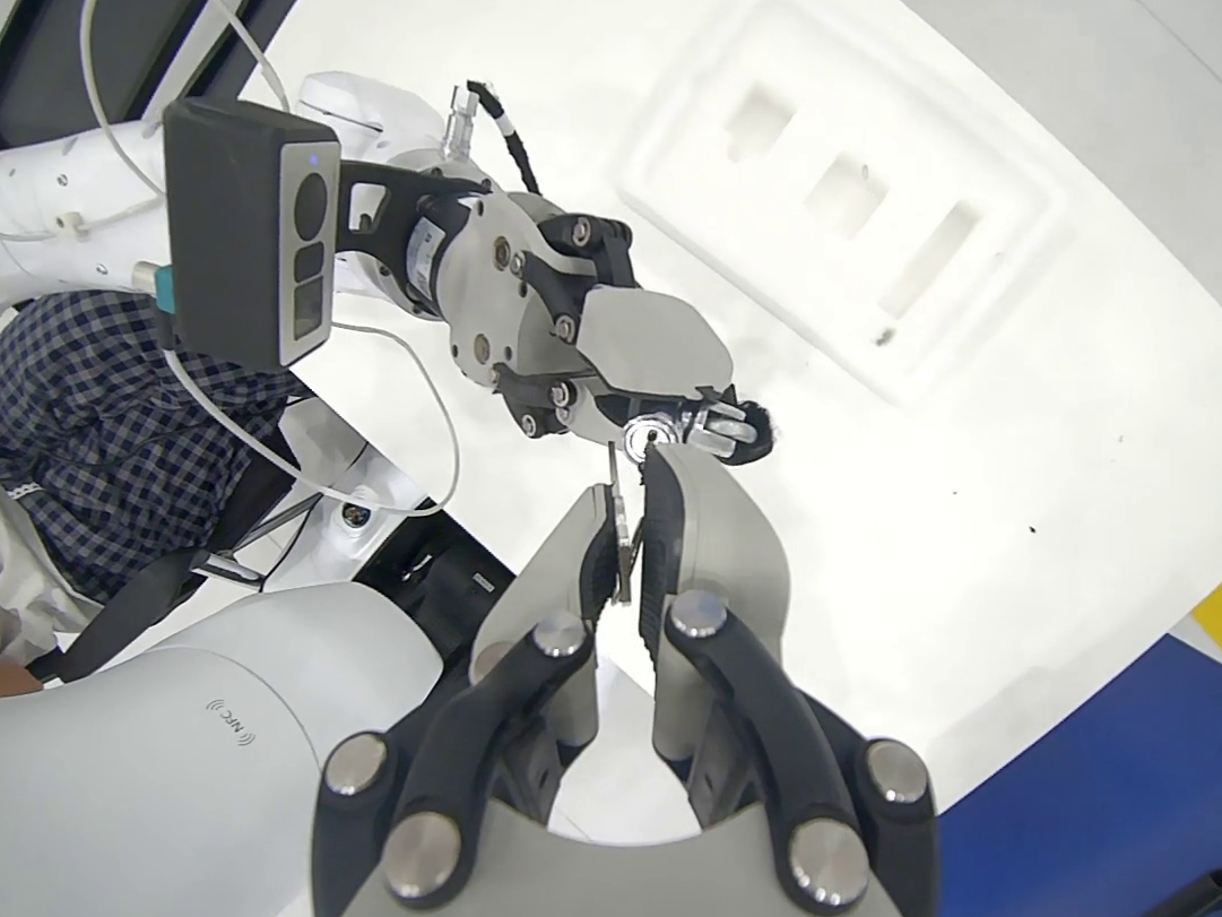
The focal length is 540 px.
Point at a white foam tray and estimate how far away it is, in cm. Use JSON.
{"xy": [1051, 202], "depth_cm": 39.8}
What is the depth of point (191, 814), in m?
0.302
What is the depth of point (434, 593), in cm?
92.7
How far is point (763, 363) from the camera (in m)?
0.478
